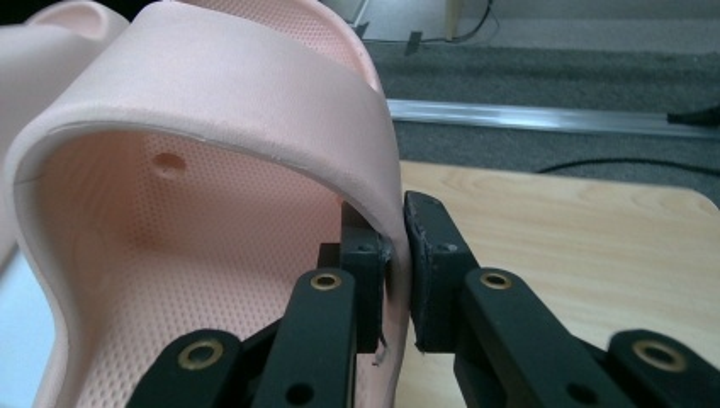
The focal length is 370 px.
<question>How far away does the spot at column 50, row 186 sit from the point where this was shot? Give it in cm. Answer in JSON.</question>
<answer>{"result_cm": 8.9}</answer>
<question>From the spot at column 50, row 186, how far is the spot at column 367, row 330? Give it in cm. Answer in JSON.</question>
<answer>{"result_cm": 8.4}</answer>
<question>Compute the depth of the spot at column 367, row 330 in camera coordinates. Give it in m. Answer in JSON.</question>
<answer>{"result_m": 0.080}</answer>
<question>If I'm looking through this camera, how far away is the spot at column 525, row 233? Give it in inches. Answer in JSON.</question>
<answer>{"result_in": 12.9}</answer>
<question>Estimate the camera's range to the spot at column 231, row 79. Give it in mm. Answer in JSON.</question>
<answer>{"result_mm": 80}</answer>
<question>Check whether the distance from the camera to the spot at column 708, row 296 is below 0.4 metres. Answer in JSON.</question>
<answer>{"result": true}</answer>
